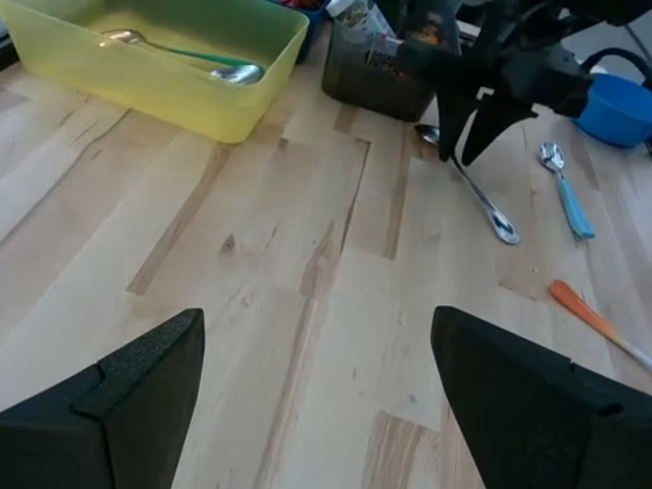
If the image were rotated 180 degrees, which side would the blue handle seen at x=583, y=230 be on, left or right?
left

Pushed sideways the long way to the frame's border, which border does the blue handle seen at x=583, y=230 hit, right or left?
left

